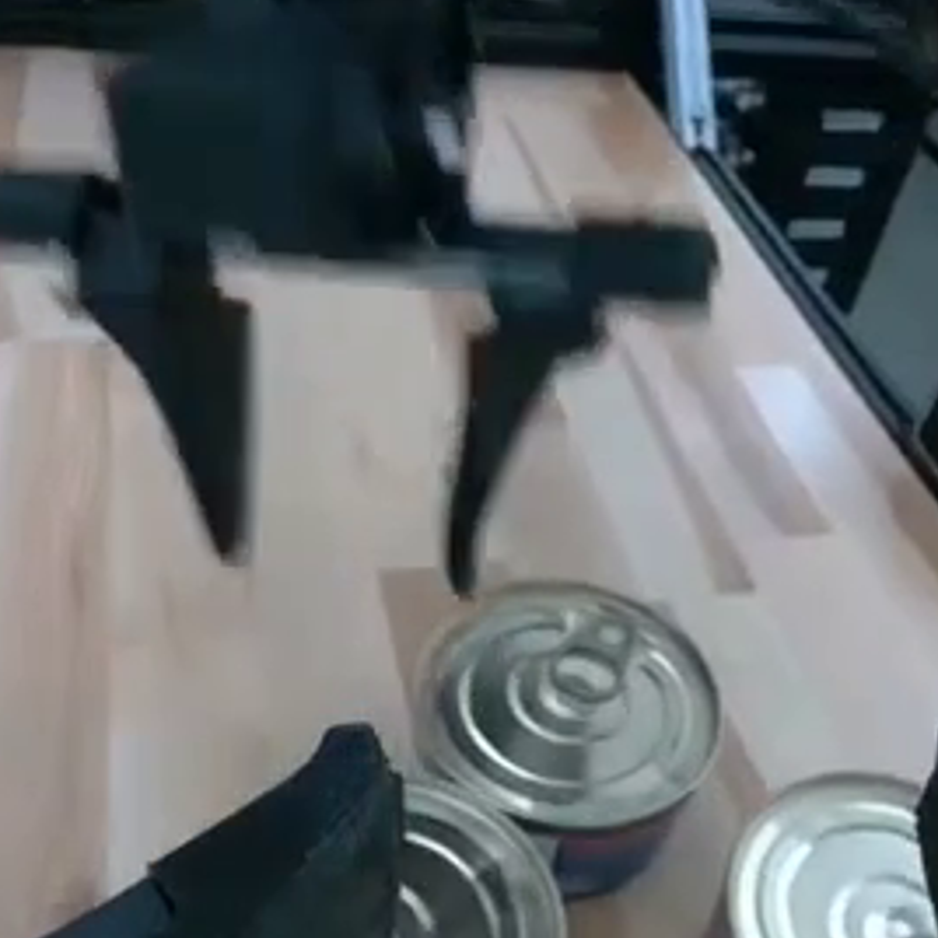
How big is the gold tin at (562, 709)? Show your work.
Actual size: about 8.1 cm
Opposite edges: (459, 619), (676, 808)
Size in the image = sqrt((676 - 459)^2 + (808 - 619)^2) = 288 px
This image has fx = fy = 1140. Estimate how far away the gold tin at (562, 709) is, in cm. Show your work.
Distance = focal length * actual size / size in the image = 1140 * 8.1 / 288 = 32.1 cm
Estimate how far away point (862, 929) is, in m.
0.28
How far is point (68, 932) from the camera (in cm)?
6.7
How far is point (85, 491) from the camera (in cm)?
39.8
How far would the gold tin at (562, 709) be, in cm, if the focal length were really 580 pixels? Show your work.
Distance = focal length * actual size / size in the image = 580 * 8.1 / 288 = 16.3 cm
